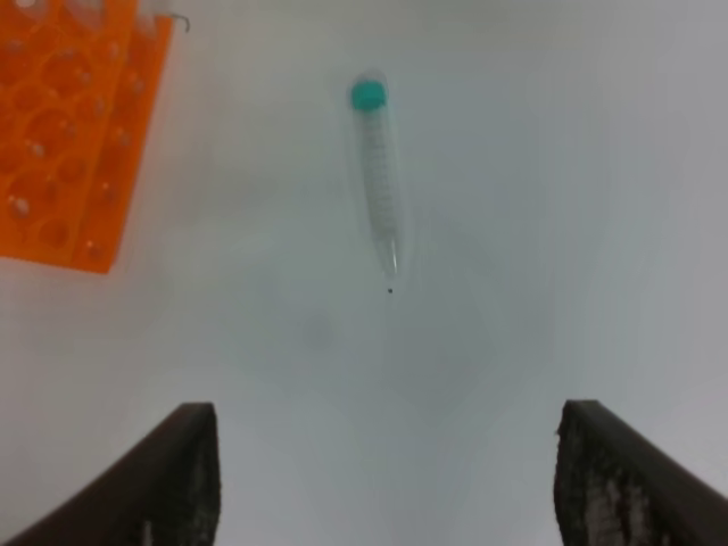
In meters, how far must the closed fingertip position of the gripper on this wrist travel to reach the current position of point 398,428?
0.257

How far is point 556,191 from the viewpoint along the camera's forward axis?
0.395 meters

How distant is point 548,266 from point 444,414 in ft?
0.332

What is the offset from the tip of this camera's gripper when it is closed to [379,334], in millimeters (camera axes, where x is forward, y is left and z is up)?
(264, -6, -1)

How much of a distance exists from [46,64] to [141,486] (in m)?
0.366

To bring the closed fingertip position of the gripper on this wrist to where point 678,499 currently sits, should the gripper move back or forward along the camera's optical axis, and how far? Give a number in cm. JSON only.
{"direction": "back", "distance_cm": 3.4}

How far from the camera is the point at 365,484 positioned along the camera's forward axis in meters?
0.367

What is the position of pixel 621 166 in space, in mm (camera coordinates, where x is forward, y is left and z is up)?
(396, -150, 64)

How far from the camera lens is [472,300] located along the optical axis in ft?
1.259

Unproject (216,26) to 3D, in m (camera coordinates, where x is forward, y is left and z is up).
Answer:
(0.443, 0.092, 0.161)

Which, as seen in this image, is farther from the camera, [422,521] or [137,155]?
[137,155]

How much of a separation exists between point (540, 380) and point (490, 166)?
12.6cm

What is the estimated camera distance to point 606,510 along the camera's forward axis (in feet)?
0.345

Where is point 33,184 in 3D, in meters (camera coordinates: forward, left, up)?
(0.376, 0.178, 0.051)

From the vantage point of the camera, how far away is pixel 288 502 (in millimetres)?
370

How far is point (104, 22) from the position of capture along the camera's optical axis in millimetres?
392

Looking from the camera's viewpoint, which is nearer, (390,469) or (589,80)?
(390,469)

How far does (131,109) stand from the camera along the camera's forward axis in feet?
1.278

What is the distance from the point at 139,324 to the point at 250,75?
0.168 m

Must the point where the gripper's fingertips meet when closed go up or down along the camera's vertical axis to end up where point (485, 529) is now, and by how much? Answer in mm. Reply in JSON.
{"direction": "down", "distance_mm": 99}

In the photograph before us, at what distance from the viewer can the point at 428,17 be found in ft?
1.415

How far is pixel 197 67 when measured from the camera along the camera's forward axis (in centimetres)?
43.7

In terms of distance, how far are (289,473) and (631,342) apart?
0.198 meters

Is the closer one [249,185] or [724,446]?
[724,446]

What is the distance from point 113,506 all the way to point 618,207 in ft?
1.178
